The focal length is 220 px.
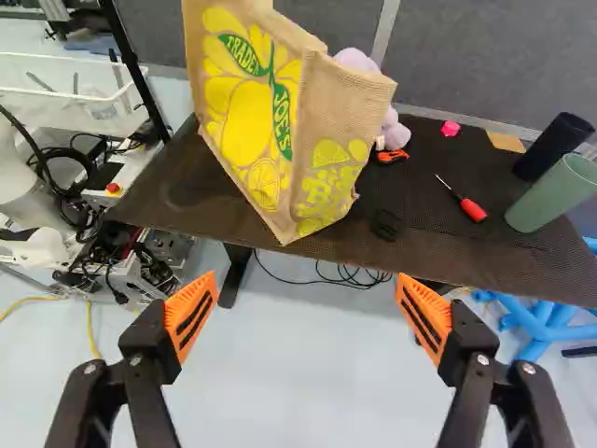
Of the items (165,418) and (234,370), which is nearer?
(165,418)

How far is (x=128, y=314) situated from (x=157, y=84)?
2.973 feet

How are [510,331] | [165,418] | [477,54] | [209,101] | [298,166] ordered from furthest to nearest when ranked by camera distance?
1. [510,331]
2. [477,54]
3. [209,101]
4. [298,166]
5. [165,418]

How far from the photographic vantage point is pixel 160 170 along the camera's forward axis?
539 mm

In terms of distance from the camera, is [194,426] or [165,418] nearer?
[165,418]

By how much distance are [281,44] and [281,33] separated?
0.045ft

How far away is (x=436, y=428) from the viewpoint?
79.9cm

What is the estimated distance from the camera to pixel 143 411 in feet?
0.282

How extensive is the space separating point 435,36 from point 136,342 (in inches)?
38.76

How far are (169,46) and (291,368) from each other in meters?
1.304

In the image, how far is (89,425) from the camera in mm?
83

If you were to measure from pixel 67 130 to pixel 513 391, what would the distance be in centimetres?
113.9

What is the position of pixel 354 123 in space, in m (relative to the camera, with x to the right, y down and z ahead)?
(0.051, -0.118, 0.241)

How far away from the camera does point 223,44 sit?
1.393ft

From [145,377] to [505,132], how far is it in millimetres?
1164

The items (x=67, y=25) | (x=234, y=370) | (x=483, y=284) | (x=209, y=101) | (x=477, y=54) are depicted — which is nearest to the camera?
(x=483, y=284)

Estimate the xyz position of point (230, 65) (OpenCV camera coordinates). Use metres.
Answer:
(-0.151, -0.335, 0.443)

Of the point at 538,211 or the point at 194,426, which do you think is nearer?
the point at 538,211

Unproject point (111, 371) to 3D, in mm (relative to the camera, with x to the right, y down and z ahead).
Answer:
(-94, 66, 105)

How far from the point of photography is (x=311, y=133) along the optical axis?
0.280 meters

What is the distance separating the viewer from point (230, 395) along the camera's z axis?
815 millimetres

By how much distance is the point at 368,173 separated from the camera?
1.952ft

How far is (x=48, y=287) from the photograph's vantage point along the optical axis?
34.14 inches
